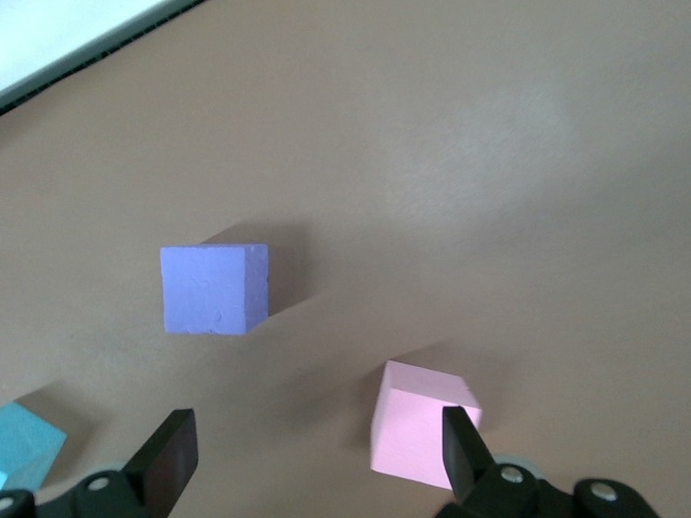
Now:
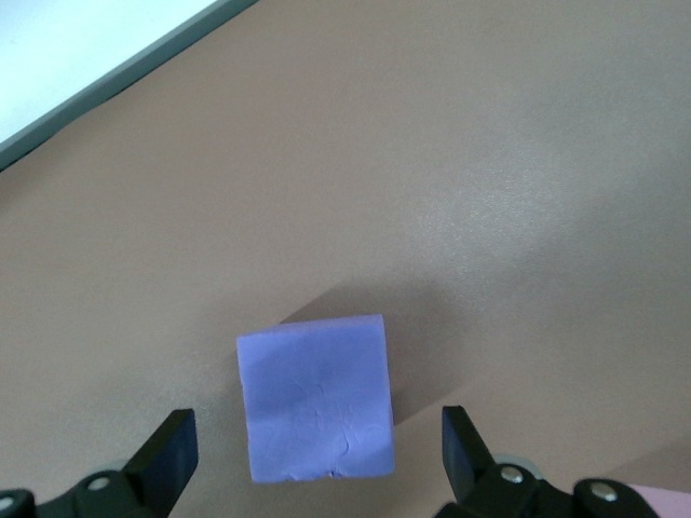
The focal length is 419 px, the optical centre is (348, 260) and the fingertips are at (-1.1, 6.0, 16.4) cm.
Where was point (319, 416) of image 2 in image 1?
[205, 298]
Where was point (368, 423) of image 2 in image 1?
[233, 305]
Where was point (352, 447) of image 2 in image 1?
[223, 317]
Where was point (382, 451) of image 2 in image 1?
[240, 321]
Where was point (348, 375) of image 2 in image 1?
[224, 276]
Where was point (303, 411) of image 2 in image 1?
[197, 295]
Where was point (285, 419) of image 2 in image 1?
[186, 298]
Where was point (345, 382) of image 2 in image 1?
[222, 280]
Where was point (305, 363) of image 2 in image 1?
[200, 268]
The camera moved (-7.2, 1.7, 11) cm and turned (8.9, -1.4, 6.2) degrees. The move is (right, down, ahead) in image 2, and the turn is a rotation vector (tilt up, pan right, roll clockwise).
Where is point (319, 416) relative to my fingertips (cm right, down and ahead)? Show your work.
Match in image 1: (205, 298)
Lens distortion: small
Corrected for the turn = (205, 298) rotated by (-8.9, 1.4, -6.2) degrees = (221, 380)
Disparity in x = 221 - 319 = -98 px
Pixels from centre = 221 - 348 = -127 px
Depth = (focal length * move right - pixels from centre * move ahead) / disparity = (419 * (-7.2) - (-127) * 11) / (-98) = (-3016.8 - (-1397)) / (-98) = -1619.8 / (-98) = 16.5 cm
Right of the camera = (x - centre x) * depth / focal length = (319 - 348) * 16.5 / 419 = -1.1 cm
Down from the camera = (y - centre y) * depth / focal length = (416 - 260) * 16.5 / 419 = 6.1 cm
From the fingertips = (right, down, depth) - fingertips = (-1.1, 6.1, 16.5) - (-1.1, 6.0, 16.4) = (0.0, 0.1, 0.1) cm
Is that point where the fingertips would close? yes
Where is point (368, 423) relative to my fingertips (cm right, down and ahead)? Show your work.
Match in image 1: (233, 305)
Lens distortion: small
Corrected for the turn = (233, 305) rotated by (-8.9, 1.4, -6.2) degrees = (250, 384)
Disparity in x = 250 - 368 = -118 px
Pixels from centre = 250 - 348 = -98 px
Depth = (focal length * move right - pixels from centre * move ahead) / disparity = (419 * (-7.2) - (-98) * 11) / (-118) = (-3016.8 - (-1078)) / (-118) = -1938.8 / (-118) = 16.4 cm
Right of the camera = (x - centre x) * depth / focal length = (368 - 348) * 16.4 / 419 = 0.8 cm
Down from the camera = (y - centre y) * depth / focal length = (423 - 260) * 16.4 / 419 = 6.4 cm
From the fingertips = (right, down, depth) - fingertips = (0.8, 6.4, 16.4) - (-1.1, 6.0, 16.4) = (1.9, 0.4, 0.0) cm
Is that point where the fingertips would close? yes
